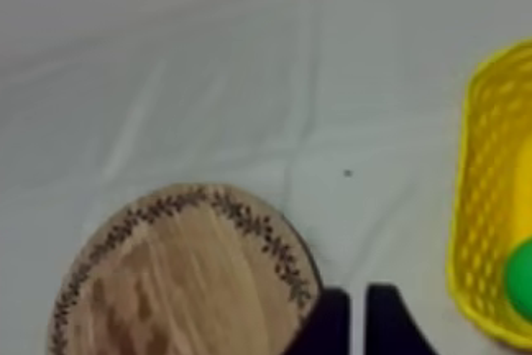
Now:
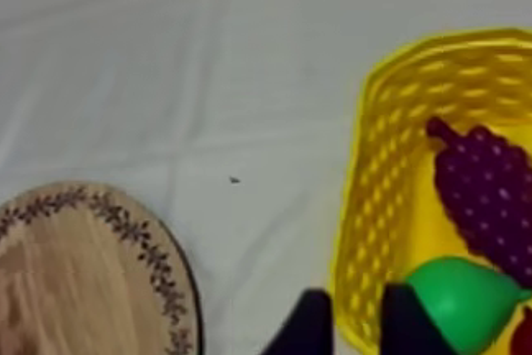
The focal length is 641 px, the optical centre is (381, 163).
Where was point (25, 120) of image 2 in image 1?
[138, 127]
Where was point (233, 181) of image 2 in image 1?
[347, 174]
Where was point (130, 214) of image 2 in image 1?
[251, 210]
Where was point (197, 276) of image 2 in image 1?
[319, 264]
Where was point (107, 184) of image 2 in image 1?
[226, 184]
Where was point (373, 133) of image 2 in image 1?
[478, 129]
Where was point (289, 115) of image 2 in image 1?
[394, 111]
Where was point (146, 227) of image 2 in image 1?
[268, 221]
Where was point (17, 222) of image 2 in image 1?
[140, 223]
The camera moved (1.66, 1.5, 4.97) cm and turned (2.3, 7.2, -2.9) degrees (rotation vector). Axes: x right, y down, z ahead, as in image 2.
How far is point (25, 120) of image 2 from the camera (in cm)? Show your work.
Match in image 1: (138, 127)
Lens distortion: too large to triangulate
Depth by eye ≈ 57.5 cm
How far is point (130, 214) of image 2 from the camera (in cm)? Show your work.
Match in image 1: (251, 210)
Lens distortion: too large to triangulate
Depth by eye ≈ 48.2 cm
